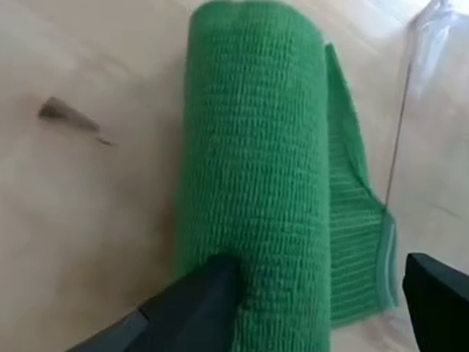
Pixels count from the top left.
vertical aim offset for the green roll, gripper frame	Up: 0.016 m.
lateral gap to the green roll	Left: 0.011 m.
